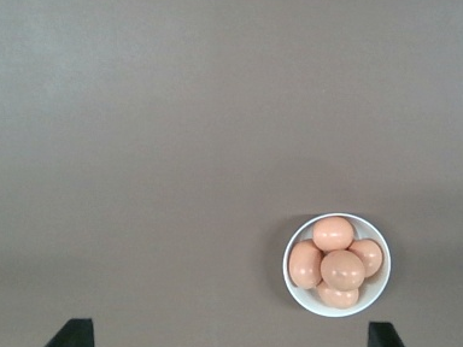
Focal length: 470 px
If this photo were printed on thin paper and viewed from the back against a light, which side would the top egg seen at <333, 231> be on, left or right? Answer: Left
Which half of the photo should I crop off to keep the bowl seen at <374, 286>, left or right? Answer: Left
